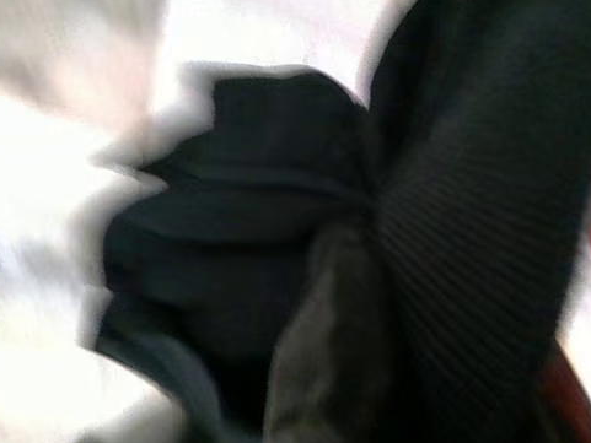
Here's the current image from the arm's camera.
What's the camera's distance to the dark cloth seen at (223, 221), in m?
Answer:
around 0.118 m
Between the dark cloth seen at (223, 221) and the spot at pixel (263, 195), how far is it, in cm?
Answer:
around 1.2 cm
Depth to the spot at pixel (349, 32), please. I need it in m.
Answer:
around 0.650 m
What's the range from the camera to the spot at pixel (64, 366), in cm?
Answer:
around 64.8 cm
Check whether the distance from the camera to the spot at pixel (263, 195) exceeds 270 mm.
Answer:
nope
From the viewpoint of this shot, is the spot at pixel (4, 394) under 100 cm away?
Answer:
yep
